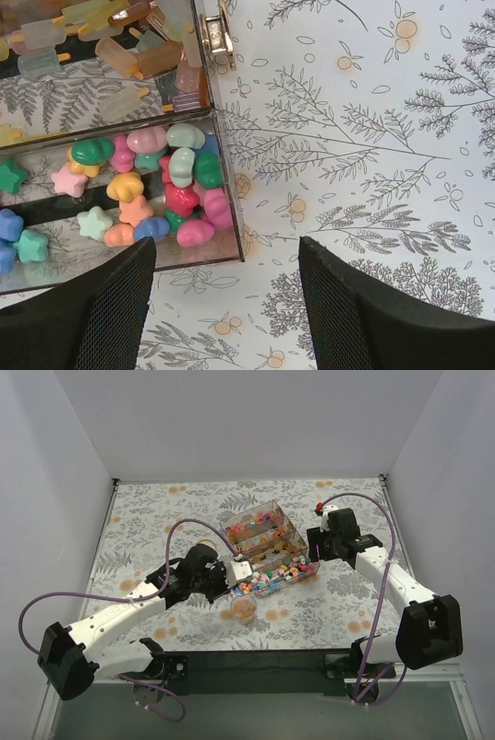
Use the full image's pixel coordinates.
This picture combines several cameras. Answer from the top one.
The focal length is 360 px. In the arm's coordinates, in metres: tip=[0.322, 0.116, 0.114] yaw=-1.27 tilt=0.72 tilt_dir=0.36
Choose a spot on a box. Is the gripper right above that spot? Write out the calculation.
Box: at (73, 111)
Going straight down, the gripper lands at: (233, 213)
Gap right in the image ≈ -0.110 m
Gap up in the image ≈ 0.063 m
Image right, in the arm's axes = (cos(yaw), sin(yaw)) = (cos(-1.27), sin(-1.27)) = (0.296, -0.955)
Image up, in the arm's axes = (-sin(yaw), cos(yaw)) = (0.955, 0.296)
Move = gap right * image right + gap up * image up = -0.110 * (0.296, -0.955) + 0.063 * (0.955, 0.296) = (0.028, 0.124) m
New position = tip + move = (0.322, 0.116) + (0.028, 0.124) = (0.350, 0.240) m
Length of the move = sqrt(0.028^2 + 0.124^2) = 0.127 m
Lined up (within 0.02 m)? 0.127 >= 0.02, so no
